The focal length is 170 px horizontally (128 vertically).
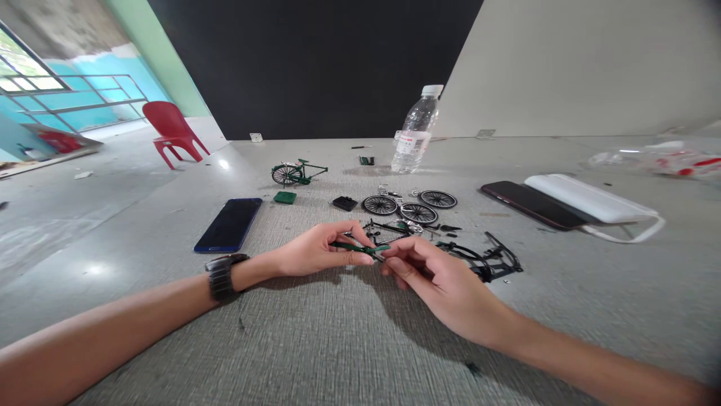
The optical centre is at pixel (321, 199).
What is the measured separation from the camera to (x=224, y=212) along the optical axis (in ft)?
1.123

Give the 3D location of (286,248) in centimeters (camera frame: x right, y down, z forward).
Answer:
(-4.3, 7.9, 21.2)

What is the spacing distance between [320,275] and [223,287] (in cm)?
11.7

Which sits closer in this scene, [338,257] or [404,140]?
[338,257]

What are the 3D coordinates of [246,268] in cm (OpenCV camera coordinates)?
(-8.7, 10.5, 20.1)

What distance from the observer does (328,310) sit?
0.203 m

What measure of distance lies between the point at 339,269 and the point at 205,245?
0.716ft

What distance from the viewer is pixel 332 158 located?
536 mm

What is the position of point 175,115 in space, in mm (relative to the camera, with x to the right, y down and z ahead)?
(-1541, -1184, 1841)

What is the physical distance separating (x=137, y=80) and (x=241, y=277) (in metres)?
5.651

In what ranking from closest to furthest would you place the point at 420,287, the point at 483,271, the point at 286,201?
the point at 420,287
the point at 483,271
the point at 286,201

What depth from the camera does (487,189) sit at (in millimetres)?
363

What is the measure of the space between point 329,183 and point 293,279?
280 mm

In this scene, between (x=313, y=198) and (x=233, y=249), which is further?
(x=313, y=198)

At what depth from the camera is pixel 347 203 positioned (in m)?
0.339

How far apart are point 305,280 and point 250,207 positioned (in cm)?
21.1

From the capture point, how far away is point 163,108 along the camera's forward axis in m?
1.781

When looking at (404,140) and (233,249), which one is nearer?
(233,249)

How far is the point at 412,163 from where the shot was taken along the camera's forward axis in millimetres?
436

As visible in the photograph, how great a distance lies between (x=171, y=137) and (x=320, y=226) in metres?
2.574

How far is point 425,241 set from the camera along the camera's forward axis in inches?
7.50

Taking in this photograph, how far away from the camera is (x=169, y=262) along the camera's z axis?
10.56 inches

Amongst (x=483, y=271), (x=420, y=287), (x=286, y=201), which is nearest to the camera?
(x=420, y=287)
